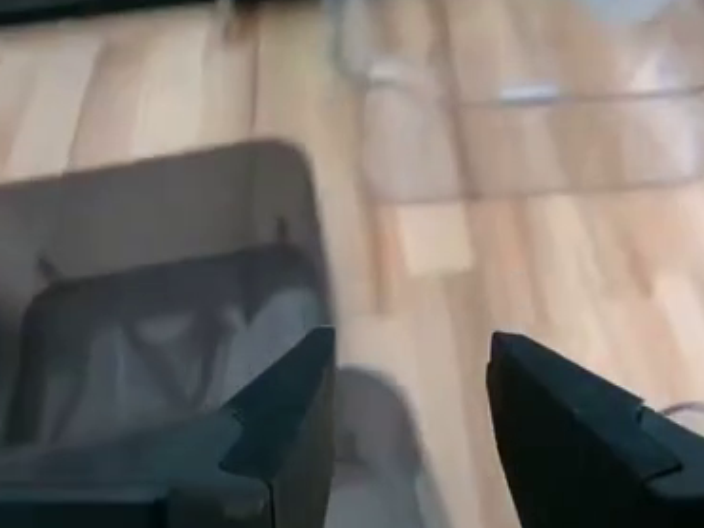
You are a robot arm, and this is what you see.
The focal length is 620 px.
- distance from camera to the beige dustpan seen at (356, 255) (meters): Beige dustpan not found
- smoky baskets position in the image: (120, 318)
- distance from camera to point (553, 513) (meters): 0.081
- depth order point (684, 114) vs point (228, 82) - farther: point (228, 82)
